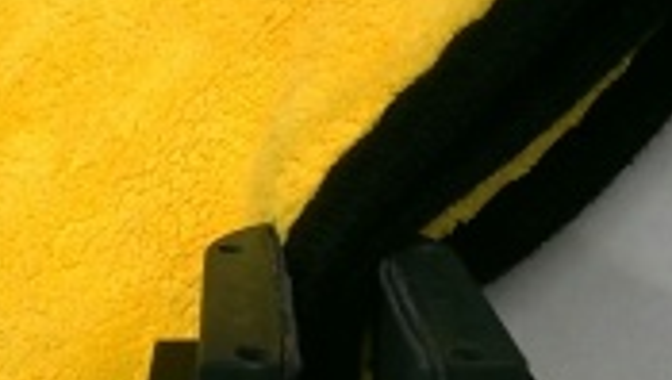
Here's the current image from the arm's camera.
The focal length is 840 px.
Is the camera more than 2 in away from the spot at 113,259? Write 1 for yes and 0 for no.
1
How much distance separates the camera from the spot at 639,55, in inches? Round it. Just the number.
4
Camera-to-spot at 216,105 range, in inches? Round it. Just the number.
5
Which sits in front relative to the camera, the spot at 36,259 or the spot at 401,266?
spot at 401,266
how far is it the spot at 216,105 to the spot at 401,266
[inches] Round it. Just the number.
2
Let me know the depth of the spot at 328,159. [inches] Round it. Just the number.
4
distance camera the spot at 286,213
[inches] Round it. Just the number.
4
